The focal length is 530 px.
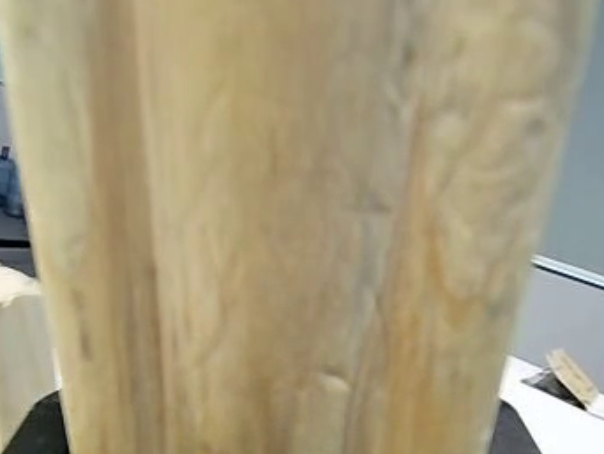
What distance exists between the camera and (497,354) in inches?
2.06

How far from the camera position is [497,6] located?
46 millimetres

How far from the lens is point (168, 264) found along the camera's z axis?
5.1 centimetres

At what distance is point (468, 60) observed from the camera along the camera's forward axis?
0.05 metres

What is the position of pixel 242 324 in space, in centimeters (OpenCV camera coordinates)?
(-0.6, 1.0, 5.2)

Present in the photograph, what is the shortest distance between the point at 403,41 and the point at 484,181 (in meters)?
0.01

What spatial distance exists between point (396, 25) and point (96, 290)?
0.117 ft

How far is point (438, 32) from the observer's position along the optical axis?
4.7 centimetres

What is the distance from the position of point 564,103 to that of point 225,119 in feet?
0.09

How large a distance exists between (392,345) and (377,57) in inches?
1.01

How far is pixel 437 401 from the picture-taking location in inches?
2.06

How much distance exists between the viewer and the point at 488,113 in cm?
4.8

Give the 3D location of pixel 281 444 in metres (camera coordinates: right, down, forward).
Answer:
(-0.002, 0.023, 0.053)

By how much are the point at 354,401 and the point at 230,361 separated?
0.01 m

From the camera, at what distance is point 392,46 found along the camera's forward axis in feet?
0.15

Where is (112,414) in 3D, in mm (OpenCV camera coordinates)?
(-20, 20, 53)

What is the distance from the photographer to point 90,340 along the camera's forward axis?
0.05m
